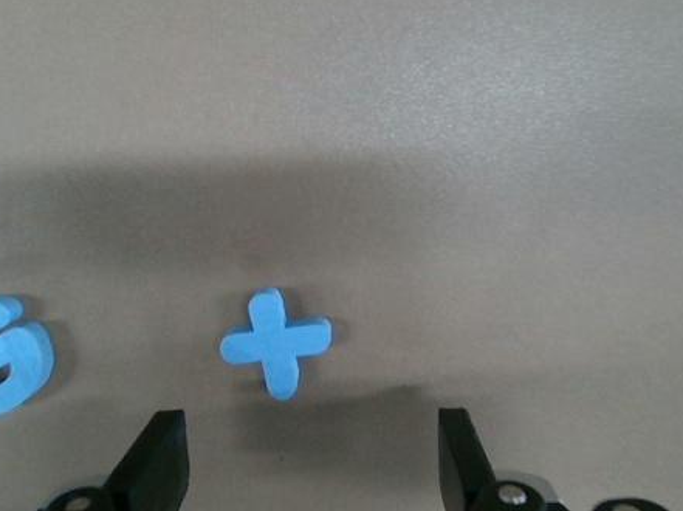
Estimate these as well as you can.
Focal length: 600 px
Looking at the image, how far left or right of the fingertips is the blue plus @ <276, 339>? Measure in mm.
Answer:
left by 9 mm
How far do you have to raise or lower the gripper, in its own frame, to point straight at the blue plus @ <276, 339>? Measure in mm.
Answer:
up by 26 mm
